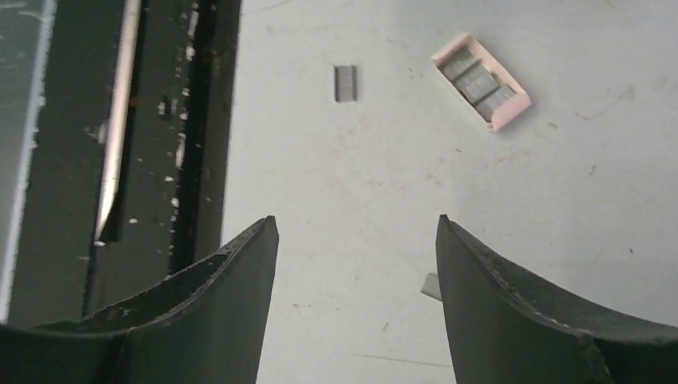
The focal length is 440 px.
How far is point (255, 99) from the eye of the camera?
31.7 centimetres

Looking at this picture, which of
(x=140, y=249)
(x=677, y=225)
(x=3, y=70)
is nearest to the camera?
(x=677, y=225)

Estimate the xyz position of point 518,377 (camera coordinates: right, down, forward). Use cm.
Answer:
(3.0, 3.1, 7.3)

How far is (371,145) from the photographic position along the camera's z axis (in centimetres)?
29.8

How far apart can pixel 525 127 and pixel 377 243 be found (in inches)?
4.82

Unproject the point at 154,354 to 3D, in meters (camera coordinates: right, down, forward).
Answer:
(-0.025, 0.022, 0.062)

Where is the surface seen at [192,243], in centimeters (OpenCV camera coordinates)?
(-10.2, 3.6, 31.5)

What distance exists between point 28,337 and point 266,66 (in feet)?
0.973

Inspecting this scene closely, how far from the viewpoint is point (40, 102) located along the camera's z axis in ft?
1.123

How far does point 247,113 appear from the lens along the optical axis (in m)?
0.317

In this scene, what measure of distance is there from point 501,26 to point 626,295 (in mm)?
190

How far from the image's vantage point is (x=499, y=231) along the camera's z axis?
0.276 m

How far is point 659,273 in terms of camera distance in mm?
257

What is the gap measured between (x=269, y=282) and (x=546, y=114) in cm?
22.5

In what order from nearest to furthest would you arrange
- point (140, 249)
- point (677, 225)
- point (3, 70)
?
point (677, 225) < point (140, 249) < point (3, 70)

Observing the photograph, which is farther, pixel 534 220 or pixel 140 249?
pixel 140 249

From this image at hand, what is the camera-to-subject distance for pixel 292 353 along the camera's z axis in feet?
0.951

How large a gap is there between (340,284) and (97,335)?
0.238m

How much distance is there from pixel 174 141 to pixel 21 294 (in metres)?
0.152

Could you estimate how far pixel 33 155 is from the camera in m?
0.338

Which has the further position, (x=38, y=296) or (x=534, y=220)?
(x=38, y=296)

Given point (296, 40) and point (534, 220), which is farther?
point (296, 40)

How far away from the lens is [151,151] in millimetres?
324
